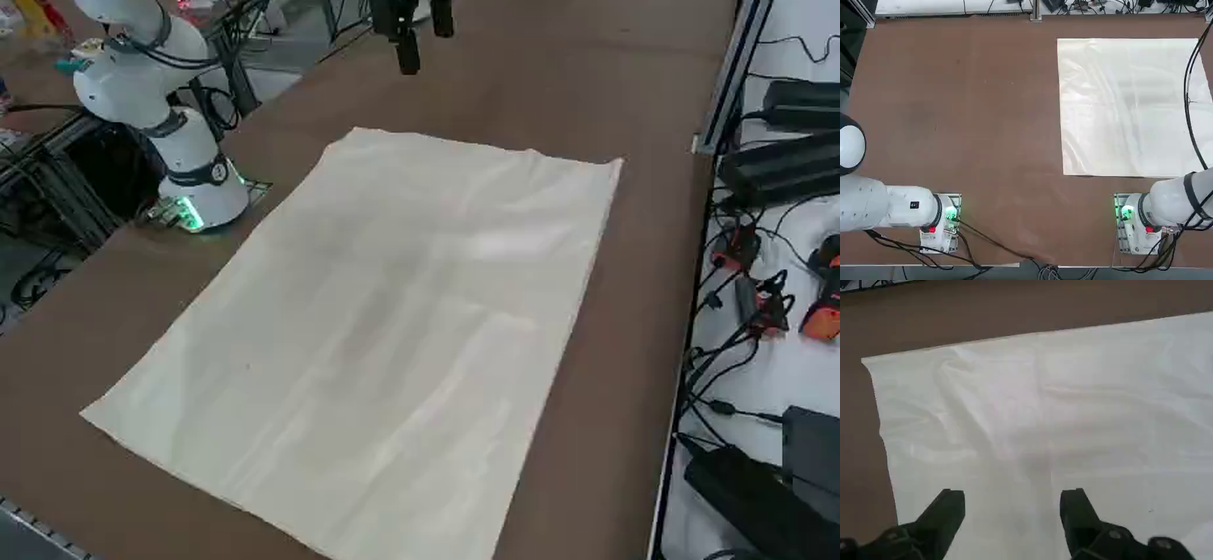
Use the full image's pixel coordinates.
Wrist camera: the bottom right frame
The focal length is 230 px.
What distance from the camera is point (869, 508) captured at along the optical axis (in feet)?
2.136

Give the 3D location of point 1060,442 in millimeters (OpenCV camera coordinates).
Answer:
(83, 52, 585)

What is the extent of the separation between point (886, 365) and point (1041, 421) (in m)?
0.444

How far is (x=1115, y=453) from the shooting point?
58.0 cm

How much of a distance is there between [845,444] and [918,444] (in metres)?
0.220

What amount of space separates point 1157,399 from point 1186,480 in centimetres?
22.4

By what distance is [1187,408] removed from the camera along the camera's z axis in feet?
1.820

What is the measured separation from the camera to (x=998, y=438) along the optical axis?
59.8 centimetres

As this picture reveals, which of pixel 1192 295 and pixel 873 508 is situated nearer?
pixel 1192 295

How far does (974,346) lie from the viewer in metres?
0.580

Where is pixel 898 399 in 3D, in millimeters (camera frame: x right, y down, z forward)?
(-356, -62, 612)

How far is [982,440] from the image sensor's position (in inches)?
23.70

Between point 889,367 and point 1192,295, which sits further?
point 889,367

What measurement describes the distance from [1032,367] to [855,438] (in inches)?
21.05

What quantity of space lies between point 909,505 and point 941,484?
120 mm

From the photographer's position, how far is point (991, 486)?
0.614 meters

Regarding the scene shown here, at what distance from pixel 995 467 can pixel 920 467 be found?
21.5 cm

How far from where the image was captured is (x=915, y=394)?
1.990ft

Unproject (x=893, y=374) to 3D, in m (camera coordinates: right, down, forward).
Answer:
(-0.365, -0.129, 0.605)

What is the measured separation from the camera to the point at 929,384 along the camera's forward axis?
0.600m

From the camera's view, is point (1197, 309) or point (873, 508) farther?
point (873, 508)
